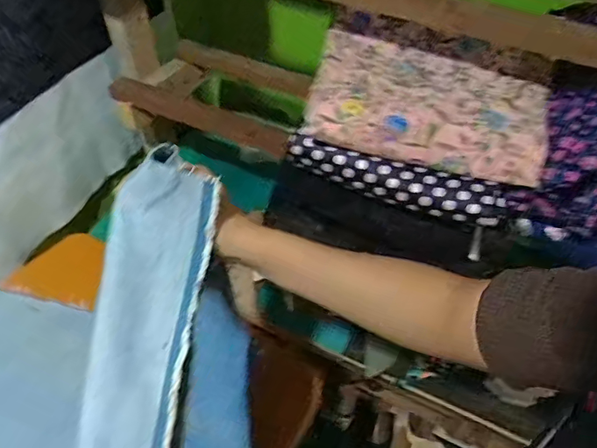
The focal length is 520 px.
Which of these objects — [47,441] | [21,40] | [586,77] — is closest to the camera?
[586,77]

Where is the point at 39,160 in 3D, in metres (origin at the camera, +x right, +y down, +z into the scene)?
(-0.415, -0.101, 0.829)

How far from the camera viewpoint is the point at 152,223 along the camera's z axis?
41.6 centimetres

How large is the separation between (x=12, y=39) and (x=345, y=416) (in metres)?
1.018

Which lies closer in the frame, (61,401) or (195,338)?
(195,338)

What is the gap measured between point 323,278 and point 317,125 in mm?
172

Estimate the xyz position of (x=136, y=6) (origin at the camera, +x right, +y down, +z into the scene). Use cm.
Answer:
(-24.5, -32.8, 78.0)

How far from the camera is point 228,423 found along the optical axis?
420 millimetres

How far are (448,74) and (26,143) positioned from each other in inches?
24.54

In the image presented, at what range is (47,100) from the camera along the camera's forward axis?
803 mm

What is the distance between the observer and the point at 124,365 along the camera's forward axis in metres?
0.403

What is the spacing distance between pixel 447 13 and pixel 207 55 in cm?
51.5

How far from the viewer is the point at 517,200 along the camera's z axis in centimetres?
53.2

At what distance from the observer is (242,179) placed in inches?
41.01

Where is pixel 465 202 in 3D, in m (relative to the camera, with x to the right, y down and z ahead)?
(0.167, -0.022, 0.519)

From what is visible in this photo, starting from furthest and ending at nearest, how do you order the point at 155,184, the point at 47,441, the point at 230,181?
1. the point at 230,181
2. the point at 47,441
3. the point at 155,184

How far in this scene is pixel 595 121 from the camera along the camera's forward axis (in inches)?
19.24

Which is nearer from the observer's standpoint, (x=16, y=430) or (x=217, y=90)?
(x=16, y=430)

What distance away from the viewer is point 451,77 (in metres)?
0.564

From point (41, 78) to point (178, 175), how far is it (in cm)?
51.3

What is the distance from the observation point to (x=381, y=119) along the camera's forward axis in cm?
52.9

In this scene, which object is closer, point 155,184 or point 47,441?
point 155,184

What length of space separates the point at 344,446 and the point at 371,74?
947mm
